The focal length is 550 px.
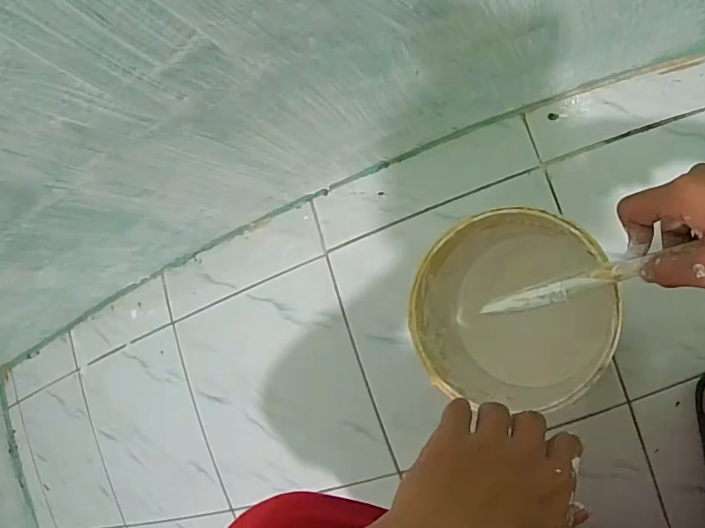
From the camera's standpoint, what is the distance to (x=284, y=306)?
0.741 m

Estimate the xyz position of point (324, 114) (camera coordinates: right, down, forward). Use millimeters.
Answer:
(-32, -143, 515)

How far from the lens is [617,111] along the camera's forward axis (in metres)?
0.573

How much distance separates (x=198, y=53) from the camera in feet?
1.208

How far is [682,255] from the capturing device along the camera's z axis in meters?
0.272

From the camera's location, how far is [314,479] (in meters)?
0.715

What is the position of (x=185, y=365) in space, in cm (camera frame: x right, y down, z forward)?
(-26.7, 15.1, 81.2)

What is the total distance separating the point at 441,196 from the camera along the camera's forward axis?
652 mm

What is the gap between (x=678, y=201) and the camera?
0.269m

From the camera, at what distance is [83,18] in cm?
28.8

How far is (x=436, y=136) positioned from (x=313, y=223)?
202 millimetres

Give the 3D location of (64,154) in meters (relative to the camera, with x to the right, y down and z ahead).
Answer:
(-0.263, -0.093, 0.428)

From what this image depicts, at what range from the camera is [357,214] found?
0.704 meters
